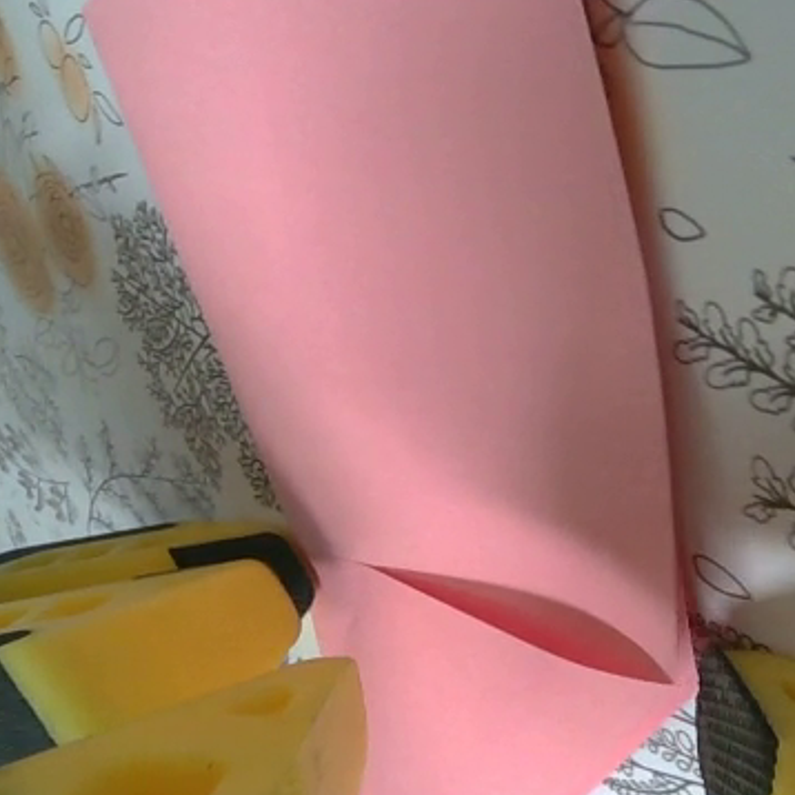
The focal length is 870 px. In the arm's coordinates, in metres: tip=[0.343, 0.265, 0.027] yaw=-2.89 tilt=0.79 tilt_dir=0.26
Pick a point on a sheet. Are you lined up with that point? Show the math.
Sheet: pixel (411, 207)
Going straight down, the gripper lands at: (600, 641)
Gap right in the picture ≈ -0.029 m
Gap up in the picture ≈ 0.046 m
Picture right, in the arm's axes = (cos(yaw), sin(yaw)) = (cos(-2.89), sin(-2.89)) = (-0.969, -0.249)
Picture up, in the arm's axes = (-sin(yaw), cos(yaw)) = (0.249, -0.969)
Move = gap right · picture right + gap up · picture up = -0.029 · (-0.969, -0.249) + 0.046 · (0.249, -0.969) = (0.040, -0.037) m
Goal = tip + move = (0.343, 0.265) + (0.040, -0.037) = (0.383, 0.228) m
Length of the move = √(0.040² + (-0.037)²) = 0.054 m
Lined up (within 0.02 m)? 0.054 ≥ 0.02, so no
